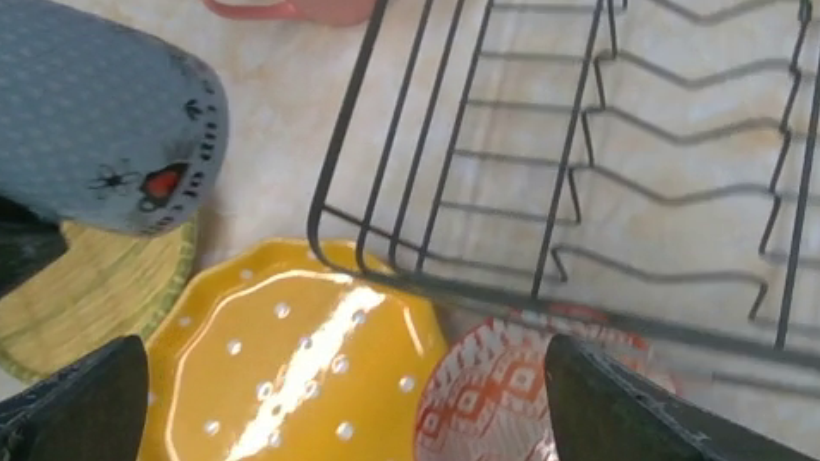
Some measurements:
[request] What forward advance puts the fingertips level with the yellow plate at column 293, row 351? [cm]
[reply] I'd say 14.4 cm.
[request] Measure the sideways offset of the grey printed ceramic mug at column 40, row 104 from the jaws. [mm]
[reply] Close to 84 mm to the left.
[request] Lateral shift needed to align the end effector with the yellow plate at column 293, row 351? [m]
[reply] That's 0.037 m to the left.
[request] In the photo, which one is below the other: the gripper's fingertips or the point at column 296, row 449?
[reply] The point at column 296, row 449 appears below the gripper's fingertips in the photo.
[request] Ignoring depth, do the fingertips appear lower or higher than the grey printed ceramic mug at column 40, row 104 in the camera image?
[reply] In the camera image, the fingertips appear lower than the grey printed ceramic mug at column 40, row 104.
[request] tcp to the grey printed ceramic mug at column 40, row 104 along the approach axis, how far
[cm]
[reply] About 7.8 cm.
